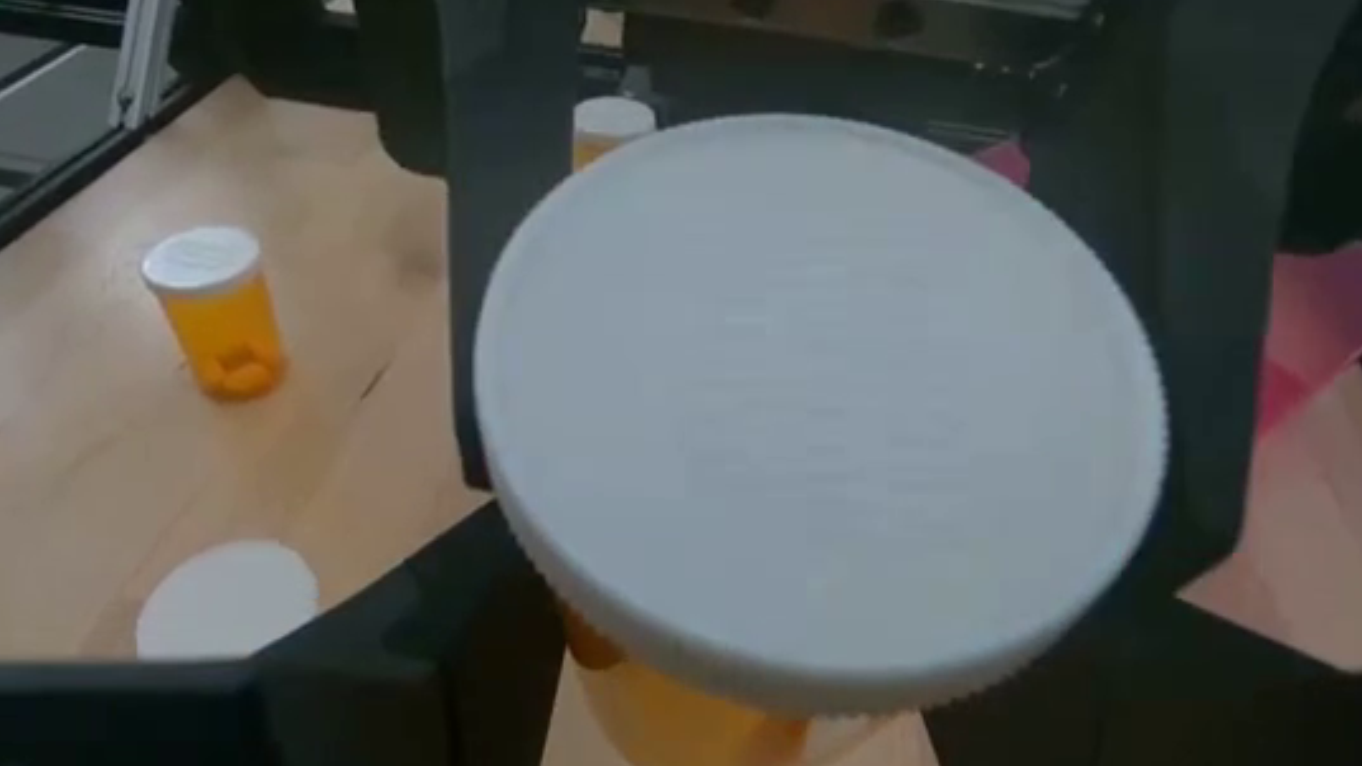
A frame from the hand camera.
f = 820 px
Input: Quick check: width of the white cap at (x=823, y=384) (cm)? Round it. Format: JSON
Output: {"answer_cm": 5}
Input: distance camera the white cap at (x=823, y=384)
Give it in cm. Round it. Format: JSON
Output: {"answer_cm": 6}
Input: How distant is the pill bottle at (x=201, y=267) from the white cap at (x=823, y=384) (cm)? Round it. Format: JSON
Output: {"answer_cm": 33}
